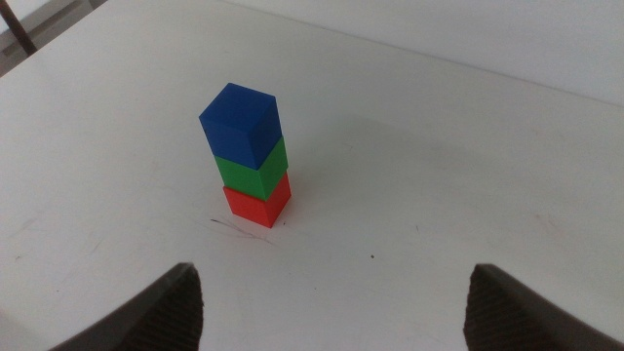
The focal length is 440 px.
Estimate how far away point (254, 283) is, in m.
0.448
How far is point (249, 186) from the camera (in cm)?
43.1
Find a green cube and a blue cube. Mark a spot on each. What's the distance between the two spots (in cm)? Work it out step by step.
Green cube: pixel (254, 181), depth ≈ 41.9 cm
Blue cube: pixel (239, 118), depth ≈ 36.7 cm
Difference across the image ≈ 5.4 cm
Depth difference = 41.9 − 36.7 = 5.2 cm
Straight-line distance = √(difference across the image² + depth difference²) = √(5.4² + 5.2²) = 7.5 cm
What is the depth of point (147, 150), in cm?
57.1
